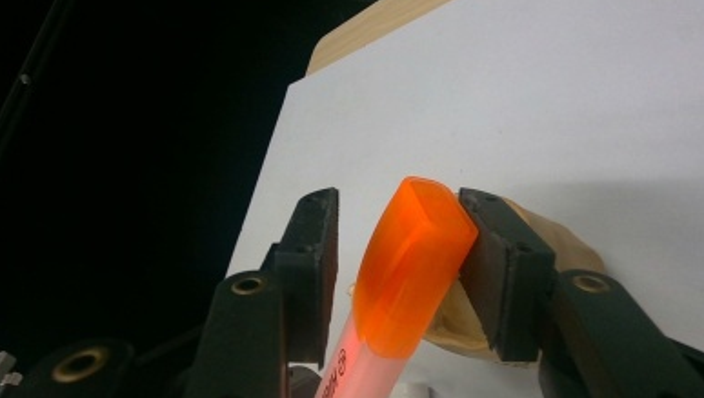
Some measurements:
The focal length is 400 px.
The picture puts the surface at <681, 93> at a depth of 18.7 cm.
The surface at <561, 242> is at a depth of 15.8 cm.
Along the camera's viewing axis, the surface at <273, 195> is 53.4 cm out.
Seen from the camera, the surface at <388, 11> lies at a depth of 49.2 cm.
The surface at <20, 117> has a depth from the camera of 92.6 cm.
The surface at <315, 26> lies at roughly 141.7 cm from the camera.
